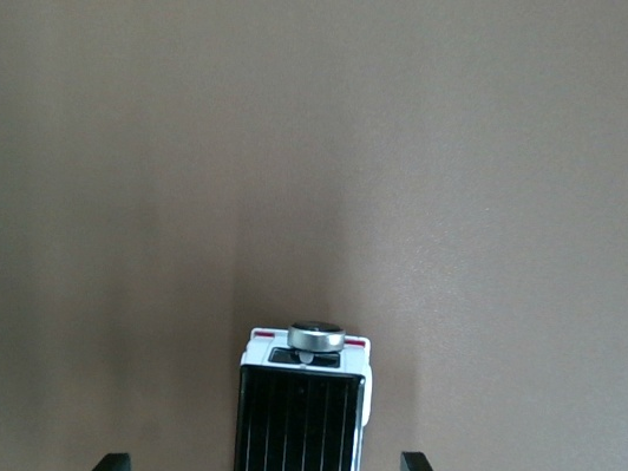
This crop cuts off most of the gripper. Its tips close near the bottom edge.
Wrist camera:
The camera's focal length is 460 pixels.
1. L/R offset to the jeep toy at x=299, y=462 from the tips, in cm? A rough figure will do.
Something like 1 cm to the right.
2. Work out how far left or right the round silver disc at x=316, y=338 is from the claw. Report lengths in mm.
Should be 18 mm to the right.
